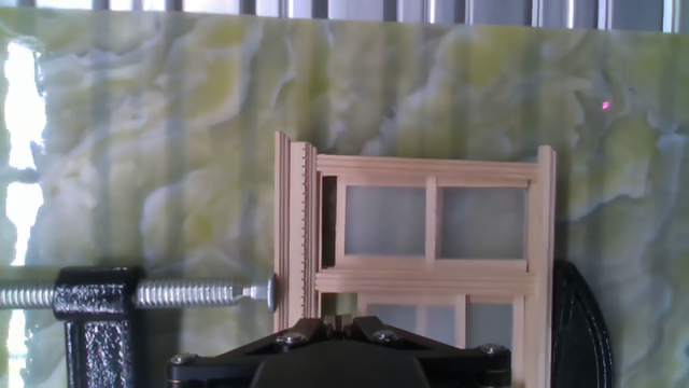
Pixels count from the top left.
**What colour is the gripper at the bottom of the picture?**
Black

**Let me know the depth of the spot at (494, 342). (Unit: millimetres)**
273mm

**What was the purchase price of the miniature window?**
The photo cannot show that.

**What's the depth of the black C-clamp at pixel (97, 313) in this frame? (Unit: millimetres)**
244mm

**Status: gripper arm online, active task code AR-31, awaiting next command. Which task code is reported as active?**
AR-31

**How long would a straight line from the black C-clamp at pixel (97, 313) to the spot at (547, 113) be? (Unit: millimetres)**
262mm

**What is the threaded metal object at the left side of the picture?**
A clamp screw

